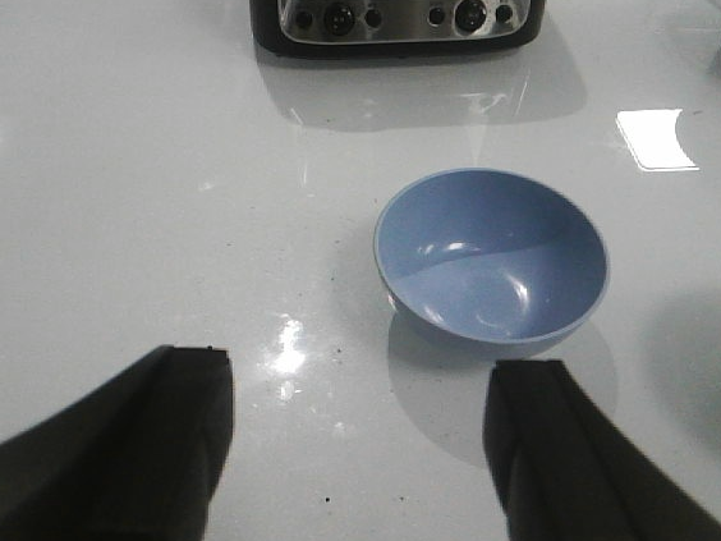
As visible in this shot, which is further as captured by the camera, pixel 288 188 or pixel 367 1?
pixel 367 1

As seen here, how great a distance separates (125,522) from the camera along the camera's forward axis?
76 millimetres

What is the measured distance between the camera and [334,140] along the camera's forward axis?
1.665ft

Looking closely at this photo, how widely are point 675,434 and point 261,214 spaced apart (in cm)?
29.8

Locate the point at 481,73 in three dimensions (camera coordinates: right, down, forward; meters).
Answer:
(0.110, -0.180, 0.567)

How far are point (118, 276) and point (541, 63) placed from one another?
41.5 centimetres

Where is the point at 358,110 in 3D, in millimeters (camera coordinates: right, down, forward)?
(-2, -137, 532)

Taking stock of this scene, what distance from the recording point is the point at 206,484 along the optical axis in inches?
3.78

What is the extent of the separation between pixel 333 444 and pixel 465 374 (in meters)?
0.09

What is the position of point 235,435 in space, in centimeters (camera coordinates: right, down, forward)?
(-6.8, 9.0, 34.8)

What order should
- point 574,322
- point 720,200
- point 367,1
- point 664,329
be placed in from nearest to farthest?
point 574,322
point 664,329
point 720,200
point 367,1

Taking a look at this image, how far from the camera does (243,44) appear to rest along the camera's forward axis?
59.4cm

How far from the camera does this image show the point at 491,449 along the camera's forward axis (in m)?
0.11

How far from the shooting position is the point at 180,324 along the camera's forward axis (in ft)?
1.29

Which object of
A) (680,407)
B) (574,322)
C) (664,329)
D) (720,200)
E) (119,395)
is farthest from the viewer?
(720,200)

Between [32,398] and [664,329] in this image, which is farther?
[664,329]

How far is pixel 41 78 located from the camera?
1.824 ft

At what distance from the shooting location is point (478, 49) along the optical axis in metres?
0.56

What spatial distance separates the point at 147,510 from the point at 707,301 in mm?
414

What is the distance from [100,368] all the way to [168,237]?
105 millimetres

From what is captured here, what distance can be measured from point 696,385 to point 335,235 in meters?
0.24

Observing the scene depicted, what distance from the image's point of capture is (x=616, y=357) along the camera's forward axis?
0.38m

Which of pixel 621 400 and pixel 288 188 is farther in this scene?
pixel 288 188
